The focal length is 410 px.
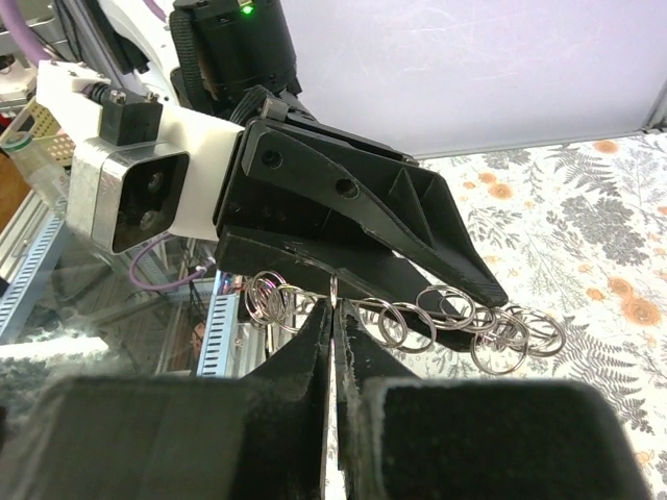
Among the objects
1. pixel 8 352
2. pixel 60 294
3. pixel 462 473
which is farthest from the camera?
pixel 60 294

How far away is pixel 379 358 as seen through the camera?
0.091 meters

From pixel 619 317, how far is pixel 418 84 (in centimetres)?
50.2

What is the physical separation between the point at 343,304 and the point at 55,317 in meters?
0.691

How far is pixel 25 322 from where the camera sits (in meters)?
0.649

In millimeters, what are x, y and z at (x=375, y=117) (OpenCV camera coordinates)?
(75, -269, 796)

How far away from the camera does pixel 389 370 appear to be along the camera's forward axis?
0.273 feet

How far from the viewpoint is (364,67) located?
0.721 meters

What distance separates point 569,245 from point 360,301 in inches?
21.81

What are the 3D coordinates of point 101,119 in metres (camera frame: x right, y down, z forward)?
(-0.087, -0.050, 0.149)

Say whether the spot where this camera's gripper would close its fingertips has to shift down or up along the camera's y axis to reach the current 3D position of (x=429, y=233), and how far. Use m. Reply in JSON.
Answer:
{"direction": "up", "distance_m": 0.028}

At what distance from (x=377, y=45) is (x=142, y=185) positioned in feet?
2.119

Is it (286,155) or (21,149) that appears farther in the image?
(21,149)

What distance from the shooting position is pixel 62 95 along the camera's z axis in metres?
0.150

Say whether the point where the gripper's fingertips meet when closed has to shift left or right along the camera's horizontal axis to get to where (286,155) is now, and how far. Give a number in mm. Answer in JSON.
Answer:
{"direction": "left", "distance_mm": 20}

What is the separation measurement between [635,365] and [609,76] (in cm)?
54.5

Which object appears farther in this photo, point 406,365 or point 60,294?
point 60,294

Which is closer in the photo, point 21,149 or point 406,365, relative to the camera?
point 406,365

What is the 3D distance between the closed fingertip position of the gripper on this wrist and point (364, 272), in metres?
0.042

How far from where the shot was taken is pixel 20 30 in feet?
0.526

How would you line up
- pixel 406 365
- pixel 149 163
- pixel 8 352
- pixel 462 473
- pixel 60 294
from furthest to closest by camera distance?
1. pixel 60 294
2. pixel 8 352
3. pixel 406 365
4. pixel 149 163
5. pixel 462 473

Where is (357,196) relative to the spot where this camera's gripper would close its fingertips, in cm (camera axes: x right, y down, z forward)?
(0.9, -4.3, 1.9)

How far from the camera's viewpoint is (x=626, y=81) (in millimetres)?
754

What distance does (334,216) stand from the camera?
0.652ft

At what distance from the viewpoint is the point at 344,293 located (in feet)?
0.617

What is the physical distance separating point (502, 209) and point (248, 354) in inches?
18.41

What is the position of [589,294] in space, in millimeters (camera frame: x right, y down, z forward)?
(351, 55, 562)
